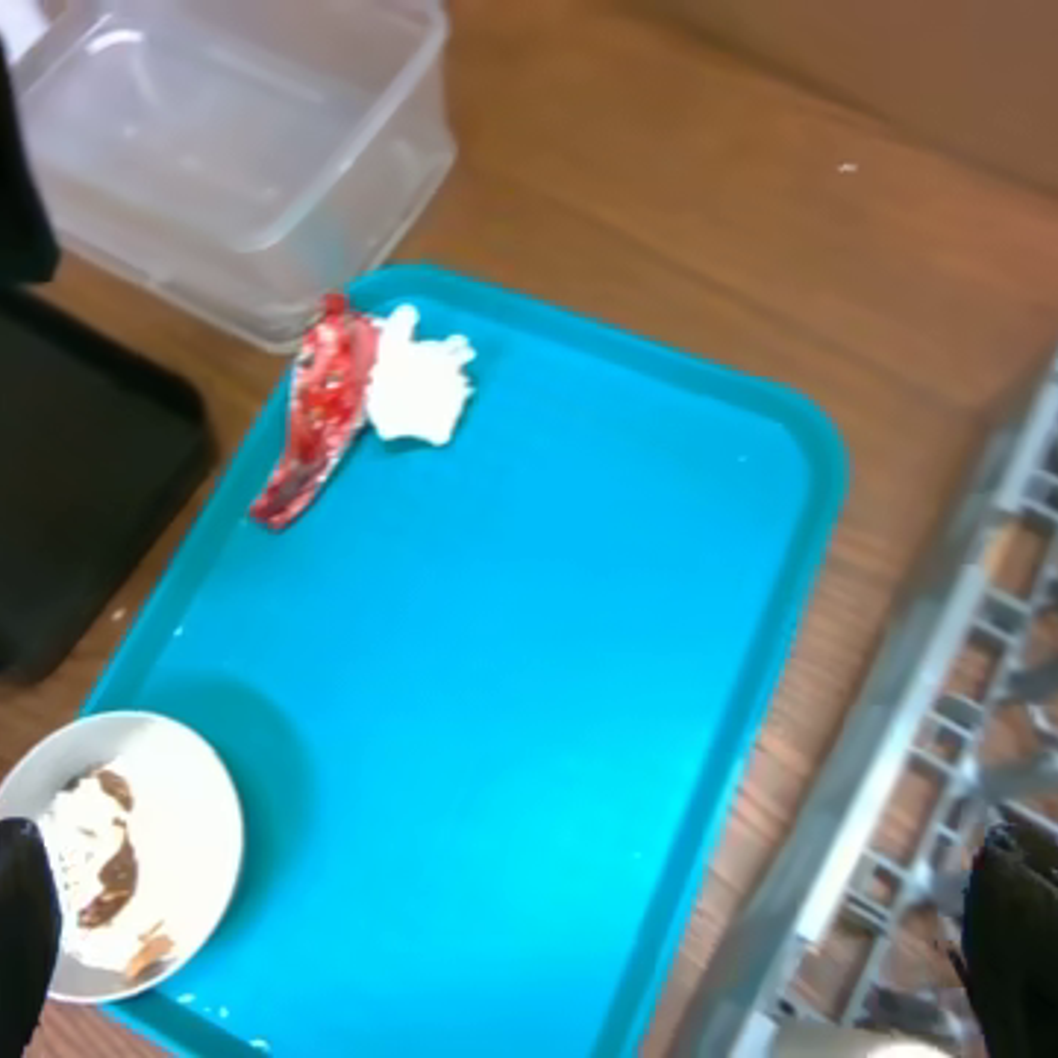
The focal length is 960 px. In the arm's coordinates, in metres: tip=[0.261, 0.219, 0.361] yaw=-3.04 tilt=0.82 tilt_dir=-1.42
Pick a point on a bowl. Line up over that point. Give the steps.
Bowl: at (177, 774)
Where the gripper would land: (550, 911)
Offset right in the picture ≈ -0.178 m
Offset up in the picture ≈ 0.059 m
Picture right, in the arm's axes = (cos(yaw), sin(yaw)) = (cos(-3.04), sin(-3.04)) = (-0.995, -0.101)
Picture up, in the arm's axes = (-sin(yaw), cos(yaw)) = (0.101, -0.995)
Move = offset right × picture right + offset up × picture up = -0.178 × (-0.995, -0.101) + 0.059 × (0.101, -0.995) = (0.183, -0.041) m
Target = tip + move = (0.261, 0.219) + (0.183, -0.041) = (0.444, 0.178) m
Distance to move = √(0.183² + (-0.041)²) = 0.188 m
Lined up to begin with (within 0.02 m)? 0.188 ≥ 0.02, so no
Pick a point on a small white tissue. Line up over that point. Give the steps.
Small white tissue: at (418, 392)
Where the gripper would land: (550, 911)
Offset right in the picture ≈ -0.068 m
Offset up in the picture ≈ 0.259 m
Picture right, in the arm's axes = (cos(yaw), sin(yaw)) = (cos(-3.04), sin(-3.04)) = (-0.995, -0.101)
Picture up, in the arm's axes = (-sin(yaw), cos(yaw)) = (0.101, -0.995)
Move = offset right × picture right + offset up × picture up = -0.068 × (-0.995, -0.101) + 0.259 × (0.101, -0.995) = (0.094, -0.251) m
Target = tip + move = (0.261, 0.219) + (0.094, -0.251) = (0.355, -0.032) m
Distance to move = √(0.094² + (-0.251)²) = 0.268 m
Lined up to begin with (within 0.02 m)? 0.268 ≥ 0.02, so no
